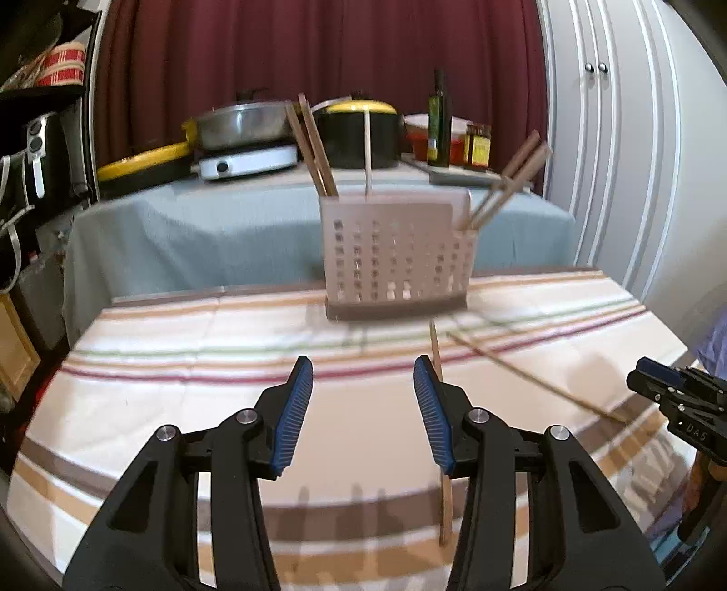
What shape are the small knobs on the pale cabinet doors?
The knobs are round.

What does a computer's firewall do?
A firewall monitors network traffic and blocks connections that its rules don't allow.

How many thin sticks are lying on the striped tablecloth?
Two sticks

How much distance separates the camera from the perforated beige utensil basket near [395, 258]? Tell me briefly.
300mm, roughly.

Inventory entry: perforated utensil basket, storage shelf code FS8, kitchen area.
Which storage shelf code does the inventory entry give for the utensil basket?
The storage shelf code is FS8.

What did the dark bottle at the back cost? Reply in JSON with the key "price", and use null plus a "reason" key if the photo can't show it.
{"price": null, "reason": "The photo does not show what the bottle cost."}

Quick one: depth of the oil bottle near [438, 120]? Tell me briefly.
Somewhere near 556mm.

